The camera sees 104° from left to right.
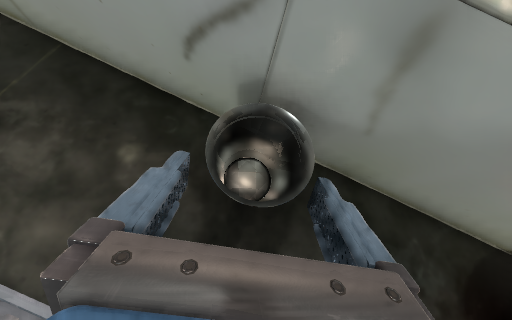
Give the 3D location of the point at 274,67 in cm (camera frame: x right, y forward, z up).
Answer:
(1.3, 14.6, 6.7)

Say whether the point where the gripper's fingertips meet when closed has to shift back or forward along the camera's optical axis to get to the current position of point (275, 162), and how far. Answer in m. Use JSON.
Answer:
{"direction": "forward", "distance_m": 0.052}

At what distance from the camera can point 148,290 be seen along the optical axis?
47mm

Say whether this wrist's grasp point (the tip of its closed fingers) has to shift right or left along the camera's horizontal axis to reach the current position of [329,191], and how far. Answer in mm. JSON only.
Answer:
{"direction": "right", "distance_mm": 52}

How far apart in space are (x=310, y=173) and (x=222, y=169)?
3.75 inches

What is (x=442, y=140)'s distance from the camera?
0.462 ft

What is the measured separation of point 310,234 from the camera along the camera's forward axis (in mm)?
219

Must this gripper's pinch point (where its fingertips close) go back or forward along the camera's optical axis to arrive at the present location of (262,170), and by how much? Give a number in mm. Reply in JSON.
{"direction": "forward", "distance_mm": 80}

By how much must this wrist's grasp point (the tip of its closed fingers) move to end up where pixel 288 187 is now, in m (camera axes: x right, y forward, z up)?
(0.028, 0.002, -0.005)

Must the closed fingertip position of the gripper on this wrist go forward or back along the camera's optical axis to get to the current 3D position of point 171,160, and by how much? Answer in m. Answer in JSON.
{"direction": "back", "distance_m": 0.027}

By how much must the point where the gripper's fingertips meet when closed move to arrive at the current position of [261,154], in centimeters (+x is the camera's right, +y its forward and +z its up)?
(0.9, 6.4, 2.2)

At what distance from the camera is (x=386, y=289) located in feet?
0.202

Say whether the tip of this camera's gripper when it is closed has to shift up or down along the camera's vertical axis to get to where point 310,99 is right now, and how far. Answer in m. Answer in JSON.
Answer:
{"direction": "up", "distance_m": 0.064}

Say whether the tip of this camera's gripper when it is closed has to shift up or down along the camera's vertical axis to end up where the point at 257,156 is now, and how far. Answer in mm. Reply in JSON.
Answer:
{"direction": "up", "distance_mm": 20}

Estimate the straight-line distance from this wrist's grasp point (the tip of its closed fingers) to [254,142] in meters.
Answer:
0.056

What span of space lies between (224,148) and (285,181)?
0.061 metres

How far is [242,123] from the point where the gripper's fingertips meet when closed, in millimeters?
47

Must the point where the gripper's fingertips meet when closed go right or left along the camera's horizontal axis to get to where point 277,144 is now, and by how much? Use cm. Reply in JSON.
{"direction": "right", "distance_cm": 2.2}

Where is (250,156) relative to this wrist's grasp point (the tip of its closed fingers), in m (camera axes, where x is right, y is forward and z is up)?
(-0.003, 0.077, 0.020)

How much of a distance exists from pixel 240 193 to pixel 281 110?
0.109 meters
